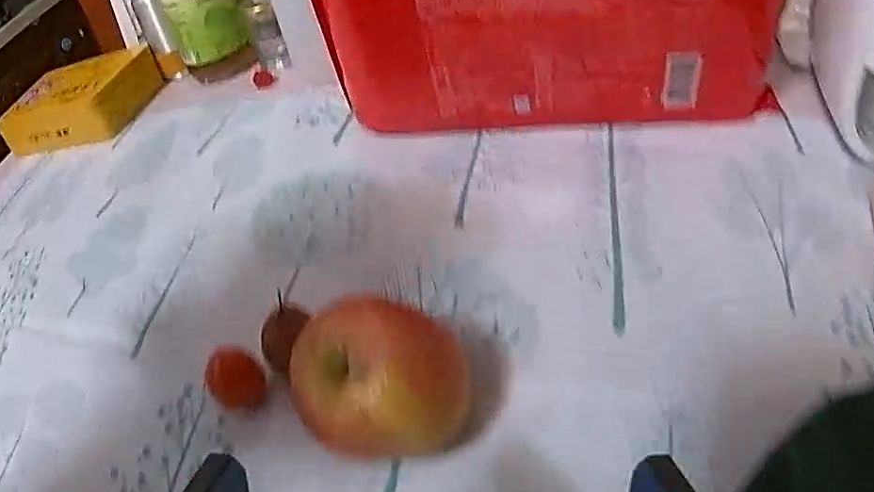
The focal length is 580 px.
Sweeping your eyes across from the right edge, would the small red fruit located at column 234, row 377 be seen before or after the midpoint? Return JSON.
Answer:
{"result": "after"}
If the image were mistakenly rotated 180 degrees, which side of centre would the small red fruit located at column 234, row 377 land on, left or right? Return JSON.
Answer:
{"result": "right"}
